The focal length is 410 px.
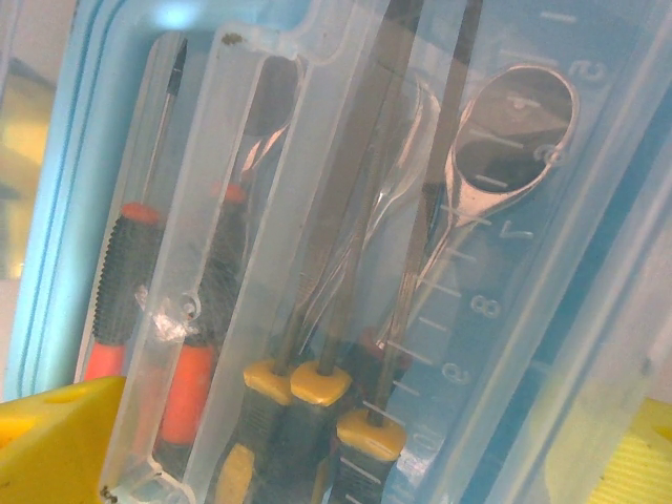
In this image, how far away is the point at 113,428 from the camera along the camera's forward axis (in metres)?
0.084

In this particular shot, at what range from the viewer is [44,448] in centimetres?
6.5

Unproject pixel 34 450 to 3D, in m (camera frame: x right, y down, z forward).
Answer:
(-0.046, 0.031, 0.063)

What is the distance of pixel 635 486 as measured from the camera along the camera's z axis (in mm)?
65

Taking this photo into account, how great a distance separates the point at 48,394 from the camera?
8.1 cm

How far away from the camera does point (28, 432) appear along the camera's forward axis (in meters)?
0.068

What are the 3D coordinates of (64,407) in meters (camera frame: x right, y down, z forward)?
(-0.049, 0.028, 0.074)

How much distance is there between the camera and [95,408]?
0.254 feet

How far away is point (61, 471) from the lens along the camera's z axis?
0.068m

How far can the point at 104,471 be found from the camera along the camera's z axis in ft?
0.265
